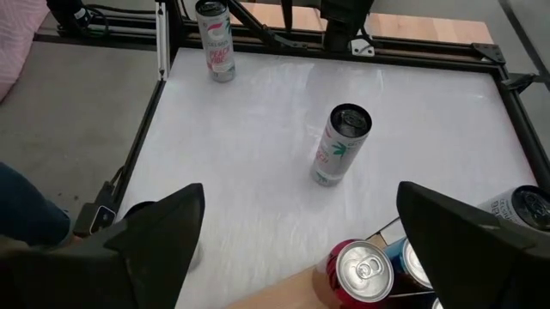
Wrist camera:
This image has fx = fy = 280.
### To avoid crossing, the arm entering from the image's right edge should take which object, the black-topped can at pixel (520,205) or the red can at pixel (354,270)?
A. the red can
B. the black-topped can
B. the black-topped can

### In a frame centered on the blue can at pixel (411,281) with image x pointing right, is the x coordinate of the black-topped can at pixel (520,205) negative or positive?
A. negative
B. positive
B. positive

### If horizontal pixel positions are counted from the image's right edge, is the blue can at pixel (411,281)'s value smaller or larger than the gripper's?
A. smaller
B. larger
A. smaller

